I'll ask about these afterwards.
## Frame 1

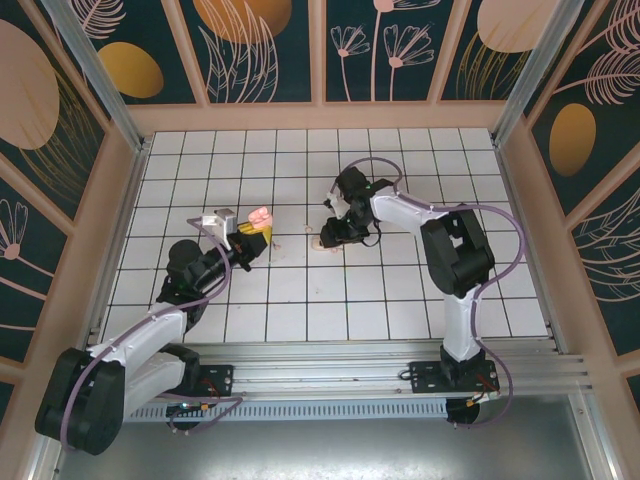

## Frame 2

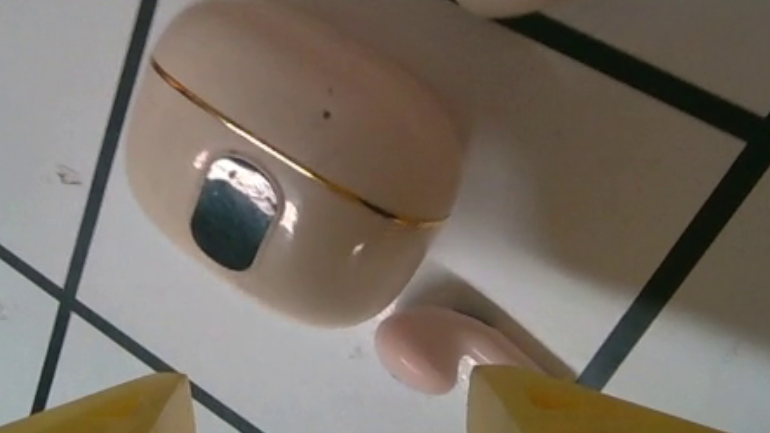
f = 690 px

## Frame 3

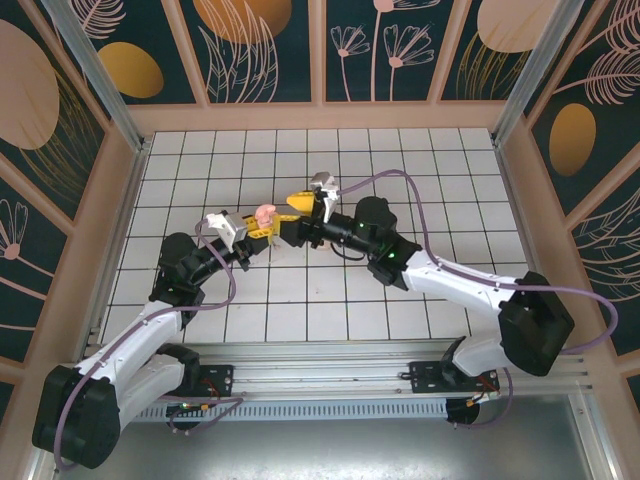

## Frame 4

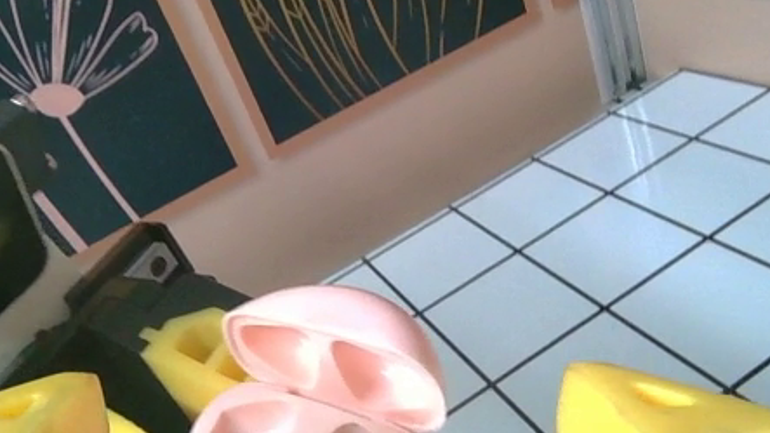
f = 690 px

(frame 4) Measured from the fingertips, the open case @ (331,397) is 41 mm away.
